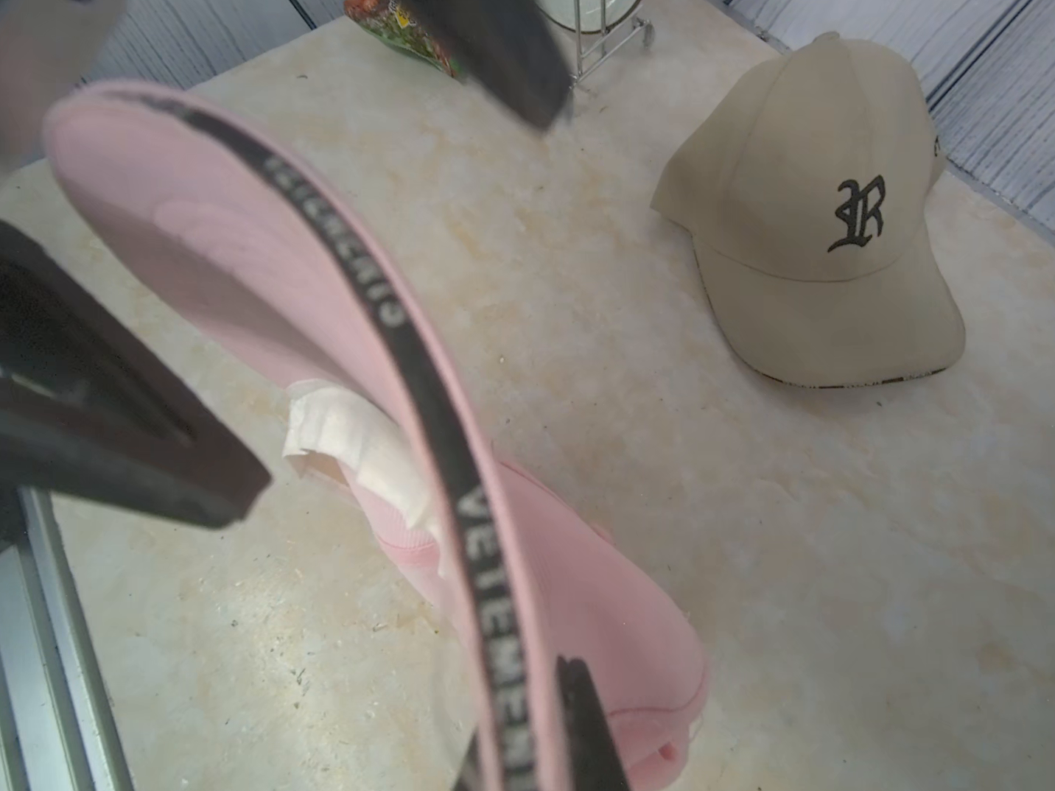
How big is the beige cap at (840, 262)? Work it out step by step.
Physical size ≈ 21.1 cm
Edge pixels: (750, 69), (895, 379)
Size in the image = √((895 - 750)² + (379 - 69)²) = 342 px
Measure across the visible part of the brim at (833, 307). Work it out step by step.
Physical size ≈ 16.3 cm
Edge pixels: (715, 316), (953, 299)
Size in the image = √((953 - 715)² + (316 - 299)²) = 239 px
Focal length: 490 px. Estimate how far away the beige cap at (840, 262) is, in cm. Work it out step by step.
Depth = focal length · physical size / size in the image = 490 · 21.1 / 342 = 30.2 cm
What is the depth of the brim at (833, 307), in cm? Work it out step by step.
Depth = focal length · physical size / size in the image = 490 · 16.3 / 239 = 33.4 cm
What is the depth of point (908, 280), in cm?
33.7
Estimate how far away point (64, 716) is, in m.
0.28
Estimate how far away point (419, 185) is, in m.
0.42
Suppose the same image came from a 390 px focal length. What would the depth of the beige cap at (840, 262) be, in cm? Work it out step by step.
Depth = focal length · physical size / size in the image = 390 · 21.1 / 342 = 24.1 cm
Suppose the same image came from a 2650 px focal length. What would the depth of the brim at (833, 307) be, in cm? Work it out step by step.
Depth = focal length · physical size / size in the image = 2650 · 16.3 / 239 = 180.7 cm
